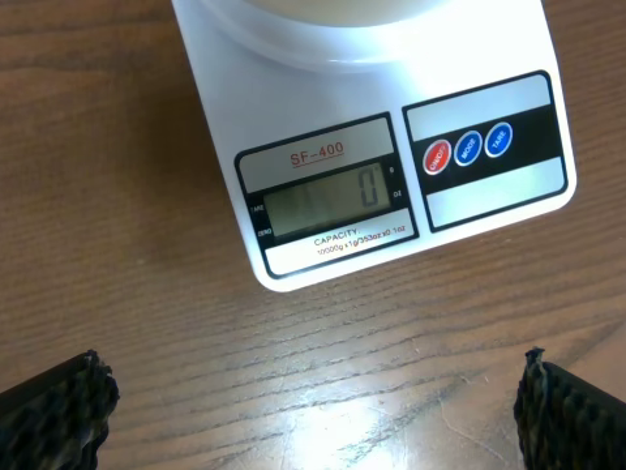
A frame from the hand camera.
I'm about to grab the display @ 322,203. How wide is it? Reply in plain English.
The width across the display @ 322,203 works out to 0.019 meters.
